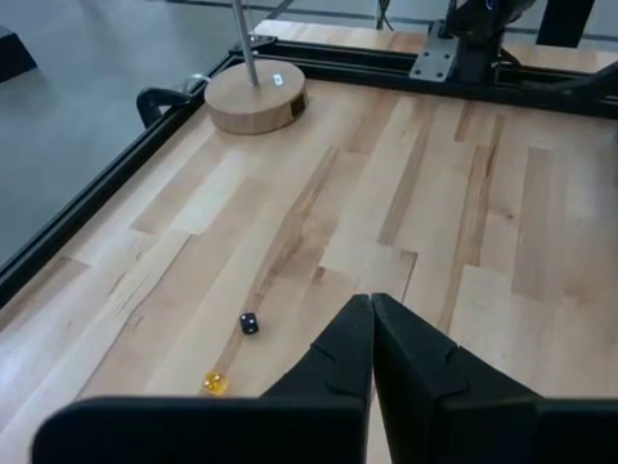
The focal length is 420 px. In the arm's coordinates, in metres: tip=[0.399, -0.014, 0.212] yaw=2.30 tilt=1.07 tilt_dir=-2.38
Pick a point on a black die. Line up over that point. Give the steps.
Black die: pixel (247, 320)
Going straight down, the gripper lands: below the picture
Offset right in the picture ≈ -0.098 m
Offset up in the picture ≈ 0.125 m
Picture right, in the arm's axes = (cos(yaw), sin(yaw)) = (cos(2.30), sin(2.30)) = (-0.666, 0.746)
Picture up, in the arm's axes = (-sin(yaw), cos(yaw)) = (-0.746, -0.666)
Move = offset right · picture right + offset up · picture up = -0.098 · (-0.666, 0.746) + 0.125 · (-0.746, -0.666) = (-0.028, -0.156) m
Target = tip + move = (0.399, -0.014) + (-0.028, -0.156) = (0.371, -0.170) m
Distance to move = √((-0.028)² + (-0.156)²) = 0.158 m
Lined up before moving (within 0.02 m)? 0.158 ≥ 0.02, so no
